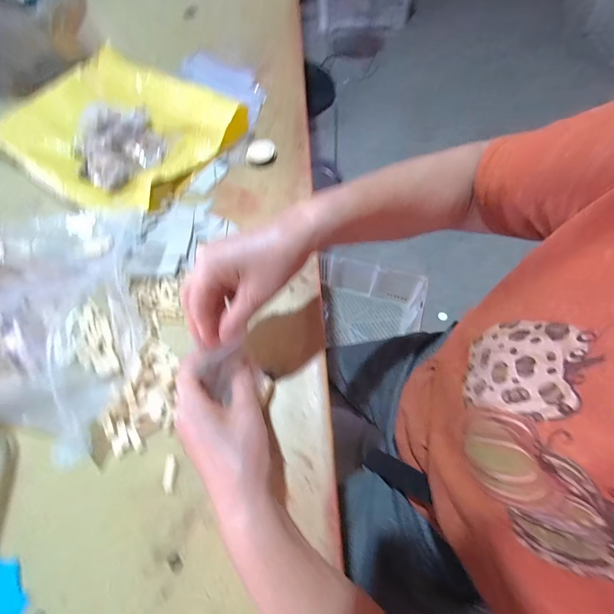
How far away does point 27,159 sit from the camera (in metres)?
0.49

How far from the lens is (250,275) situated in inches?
9.21

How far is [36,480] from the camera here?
297 millimetres

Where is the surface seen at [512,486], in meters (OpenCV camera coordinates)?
(0.162, 0.142, 0.230)

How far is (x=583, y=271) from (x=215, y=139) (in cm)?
50.1

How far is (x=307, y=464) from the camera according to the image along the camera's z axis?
0.29 m

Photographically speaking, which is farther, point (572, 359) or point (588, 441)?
point (572, 359)

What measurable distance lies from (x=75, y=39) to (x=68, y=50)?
2.4 cm

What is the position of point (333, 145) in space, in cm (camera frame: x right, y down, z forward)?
(12.7, -78.5, 154.1)

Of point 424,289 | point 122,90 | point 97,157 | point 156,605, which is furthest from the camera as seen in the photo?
point 424,289

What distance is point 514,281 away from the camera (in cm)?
28.9

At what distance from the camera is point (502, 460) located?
244mm

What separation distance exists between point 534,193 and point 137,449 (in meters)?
0.44

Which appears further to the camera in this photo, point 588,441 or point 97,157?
point 97,157

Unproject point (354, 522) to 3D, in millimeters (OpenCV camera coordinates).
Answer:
(68, 312, 419)

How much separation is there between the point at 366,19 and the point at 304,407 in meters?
2.71

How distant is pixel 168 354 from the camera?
346 millimetres

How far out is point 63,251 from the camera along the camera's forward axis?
388 mm

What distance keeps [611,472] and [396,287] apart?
3.391 ft

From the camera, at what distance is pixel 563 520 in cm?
19.4

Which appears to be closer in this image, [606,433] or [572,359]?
[606,433]

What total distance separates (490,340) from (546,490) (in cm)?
12.7

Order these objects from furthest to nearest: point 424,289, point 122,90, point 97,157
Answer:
point 424,289 → point 122,90 → point 97,157
